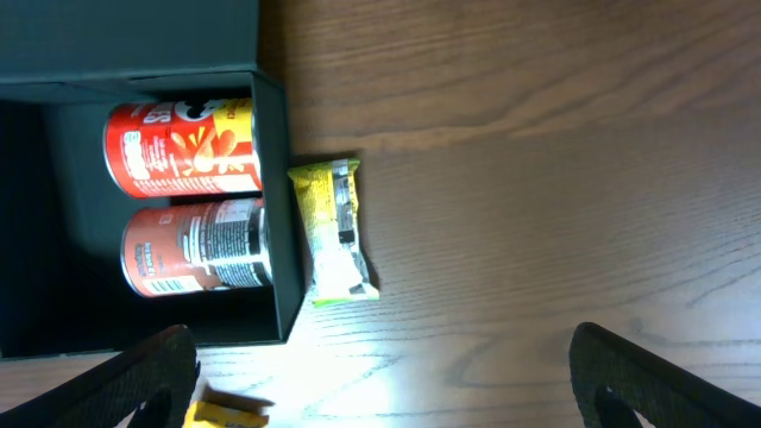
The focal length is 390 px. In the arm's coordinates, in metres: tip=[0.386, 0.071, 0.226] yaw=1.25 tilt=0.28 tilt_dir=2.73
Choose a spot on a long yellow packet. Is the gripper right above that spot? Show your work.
Long yellow packet: pixel (324, 180)
Going straight down, the gripper lands at: (371, 212)
Offset right in the picture ~ -0.038 m
Offset up in the picture ~ 0.028 m
Picture right, in the arm's axes = (cos(yaw), sin(yaw)) = (cos(1.25), sin(1.25)) = (0.315, 0.949)
Picture up, in the arm's axes = (-sin(yaw), cos(yaw)) = (-0.949, 0.315)
Move = offset right * picture right + offset up * picture up = -0.038 * (0.315, 0.949) + 0.028 * (-0.949, 0.315) = (-0.039, -0.027) m
Goal = tip + move = (0.386, 0.071) + (-0.039, -0.027) = (0.347, 0.044) m
Length of the move = sqrt((-0.039)**2 + (-0.027)**2) = 0.047 m
Lined up (within 0.02 m)? 0.047 >= 0.02, so no
